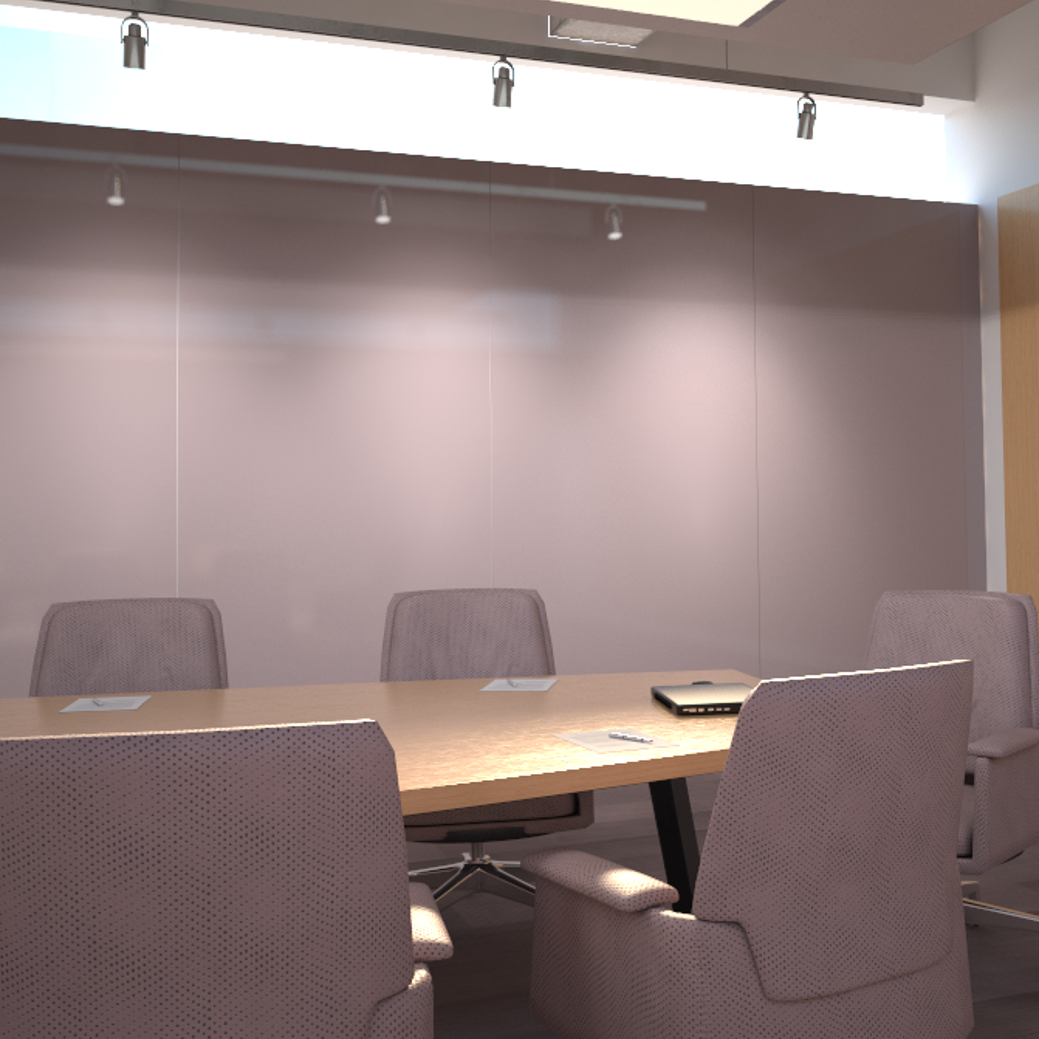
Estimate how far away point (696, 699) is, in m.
3.115
